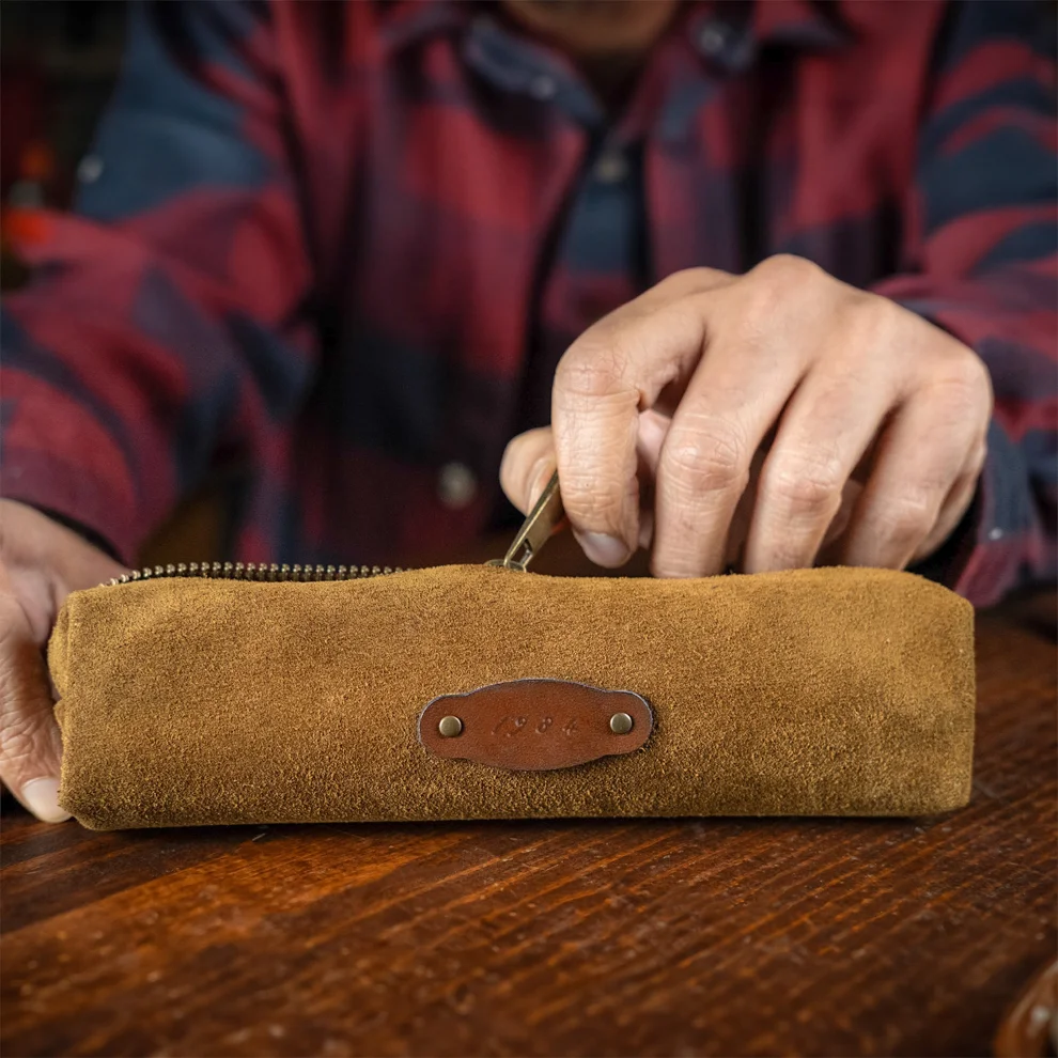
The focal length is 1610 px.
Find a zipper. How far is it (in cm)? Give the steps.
Location: (511, 560)
Edges: (100, 586), (562, 522)
Size in pixels = sqrt((562 - 100)^2 + (586 - 522)^2) = 466 px
Actual size: about 11.1 cm
Distance from the camera = focal length * actual size / size in pixels = 1610 * 11.1 / 466 = 38.3 cm
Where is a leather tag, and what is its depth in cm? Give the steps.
Location: (534, 725)
Edges: (419, 727), (652, 720)
Size in pixels = sqrt((652 - 419)^2 + (727 - 720)^2) = 233 px
Actual size: about 5.0 cm
Distance from the camera = focal length * actual size / size in pixels = 1610 * 5.0 / 233 = 34.5 cm
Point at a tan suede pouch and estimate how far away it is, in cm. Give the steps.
Location: (453, 631)
Edges: (62, 701), (973, 688)
Size in pixels = sqrt((973 - 62)^2 + (701 - 688)^2) = 911 px
Actual size: about 19.8 cm
Distance from the camera = focal length * actual size / size in pixels = 1610 * 19.8 / 911 = 35.0 cm
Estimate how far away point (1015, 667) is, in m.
0.457
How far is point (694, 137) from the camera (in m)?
0.567
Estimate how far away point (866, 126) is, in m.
0.572
